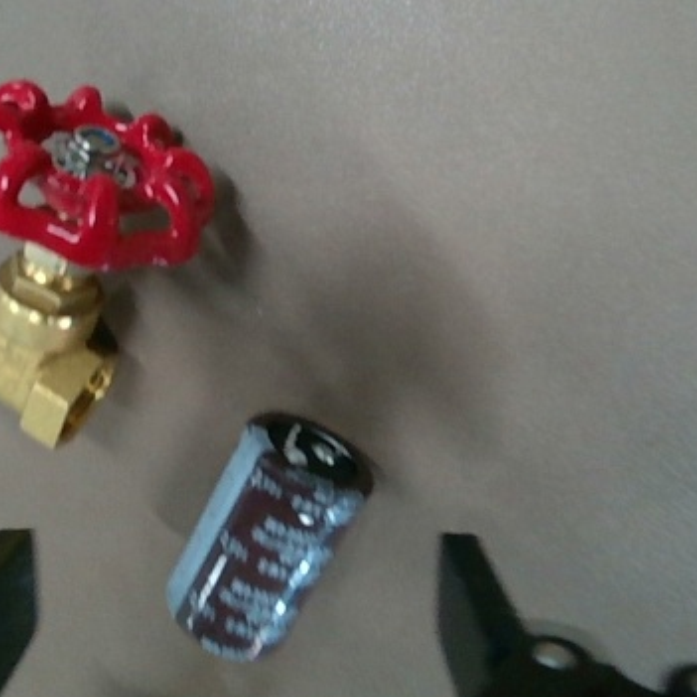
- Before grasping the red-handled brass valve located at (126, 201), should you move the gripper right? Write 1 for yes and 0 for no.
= 0
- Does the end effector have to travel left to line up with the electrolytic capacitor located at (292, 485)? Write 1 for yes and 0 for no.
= 0
